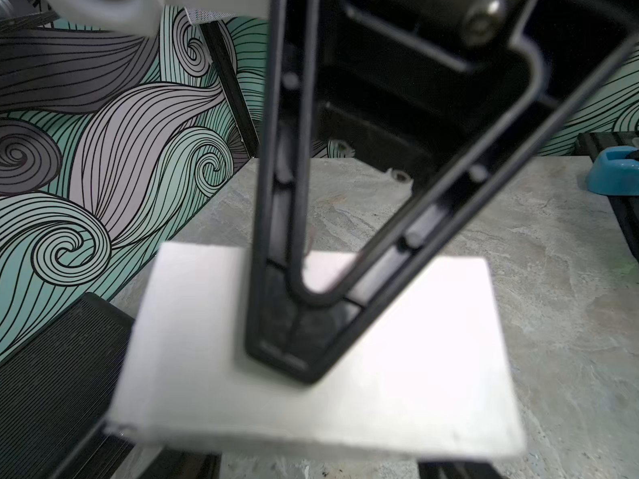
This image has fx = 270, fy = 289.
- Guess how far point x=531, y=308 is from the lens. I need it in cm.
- 30.2 centimetres
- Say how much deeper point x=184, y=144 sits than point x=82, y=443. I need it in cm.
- 37.2 centimetres
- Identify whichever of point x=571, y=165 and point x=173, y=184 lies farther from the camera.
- Point x=173, y=184
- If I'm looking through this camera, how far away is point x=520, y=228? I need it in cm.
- 38.2 centimetres
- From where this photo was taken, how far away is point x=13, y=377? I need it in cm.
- 30.8 centimetres
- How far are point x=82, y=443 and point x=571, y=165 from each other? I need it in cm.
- 72.2 centimetres
